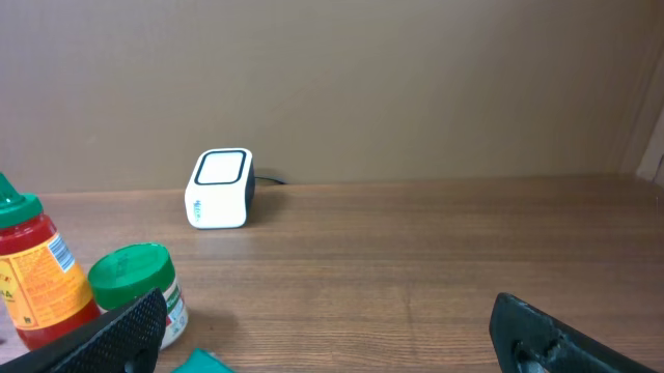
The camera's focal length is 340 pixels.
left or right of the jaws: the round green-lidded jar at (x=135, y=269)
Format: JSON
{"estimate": "left"}

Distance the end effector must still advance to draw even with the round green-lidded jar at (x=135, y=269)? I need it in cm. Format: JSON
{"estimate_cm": 16}

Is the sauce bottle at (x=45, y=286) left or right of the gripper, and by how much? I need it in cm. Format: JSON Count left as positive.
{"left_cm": 23}

